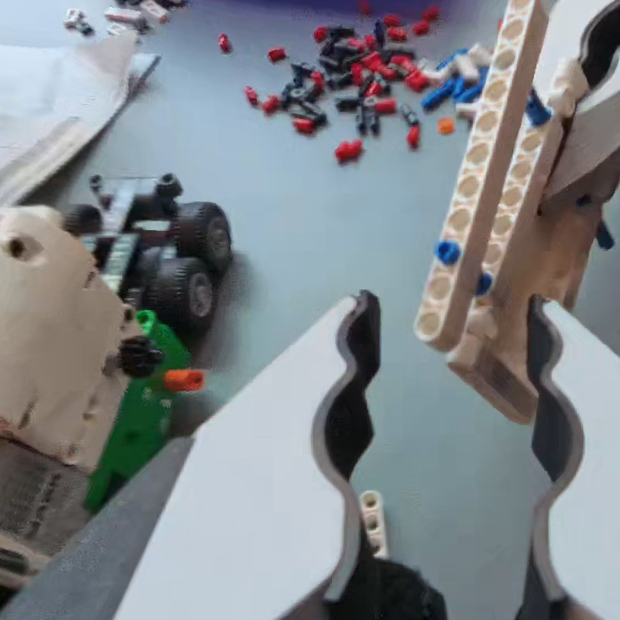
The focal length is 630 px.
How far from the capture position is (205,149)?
0.36 metres

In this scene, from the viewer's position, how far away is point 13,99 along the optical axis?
0.42m

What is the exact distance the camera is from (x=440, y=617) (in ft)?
0.57

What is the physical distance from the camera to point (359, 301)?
13.2cm

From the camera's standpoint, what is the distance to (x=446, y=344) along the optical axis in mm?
130

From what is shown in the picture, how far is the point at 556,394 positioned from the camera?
0.313ft

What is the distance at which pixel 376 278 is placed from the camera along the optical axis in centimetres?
28.3
